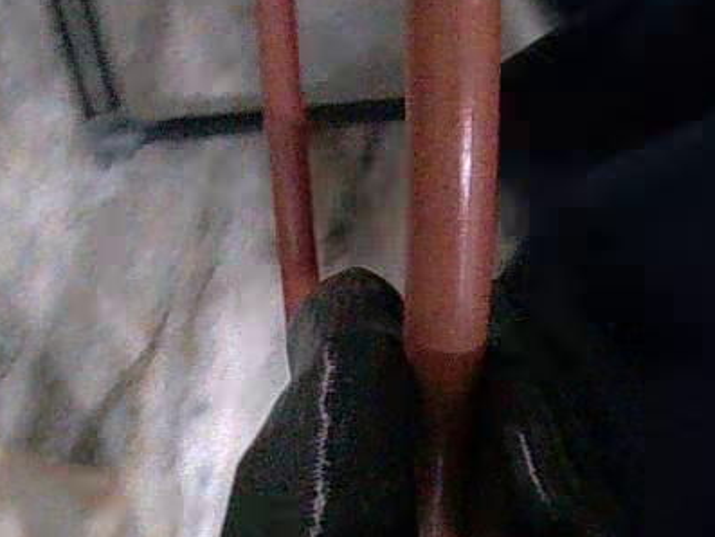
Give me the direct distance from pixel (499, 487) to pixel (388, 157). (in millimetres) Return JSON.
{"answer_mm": 791}
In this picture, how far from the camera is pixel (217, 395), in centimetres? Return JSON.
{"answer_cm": 73.6}
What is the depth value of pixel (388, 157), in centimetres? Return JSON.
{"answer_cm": 84.3}
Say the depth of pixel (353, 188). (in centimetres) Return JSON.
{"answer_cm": 82.5}
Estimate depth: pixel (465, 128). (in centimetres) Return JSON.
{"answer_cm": 6.8}
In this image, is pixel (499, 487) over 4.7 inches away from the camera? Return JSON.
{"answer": false}
